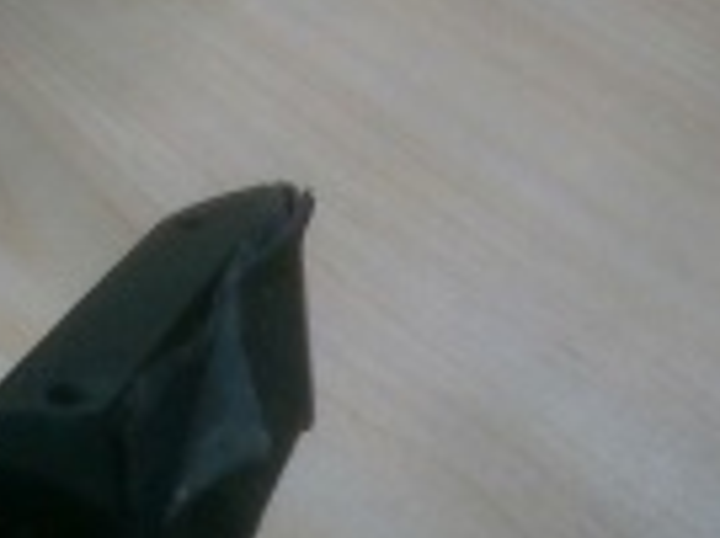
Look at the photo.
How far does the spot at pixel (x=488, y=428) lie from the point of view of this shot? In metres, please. 0.143 m.
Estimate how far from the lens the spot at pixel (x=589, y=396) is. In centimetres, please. 14.3 cm.
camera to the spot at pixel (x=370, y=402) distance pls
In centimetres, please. 14.8 cm.
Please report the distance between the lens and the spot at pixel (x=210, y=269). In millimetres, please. 84 mm.
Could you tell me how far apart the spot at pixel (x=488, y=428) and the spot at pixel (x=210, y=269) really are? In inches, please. 2.7 in.
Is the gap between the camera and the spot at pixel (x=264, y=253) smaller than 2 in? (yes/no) No.
